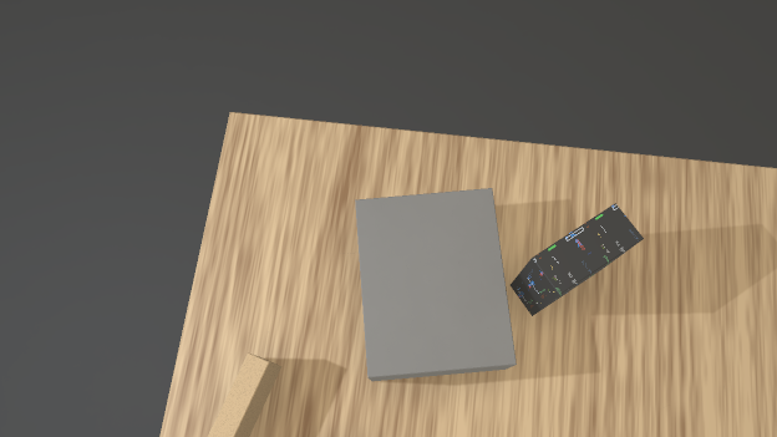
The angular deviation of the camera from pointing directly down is 19 degrees.
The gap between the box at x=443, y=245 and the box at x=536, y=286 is 1.7 centimetres.
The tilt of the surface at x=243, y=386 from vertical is 90 degrees.
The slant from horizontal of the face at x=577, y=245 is 0 degrees.
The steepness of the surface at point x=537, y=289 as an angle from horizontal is 90 degrees.
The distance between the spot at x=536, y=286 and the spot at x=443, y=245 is 9.6 centimetres.
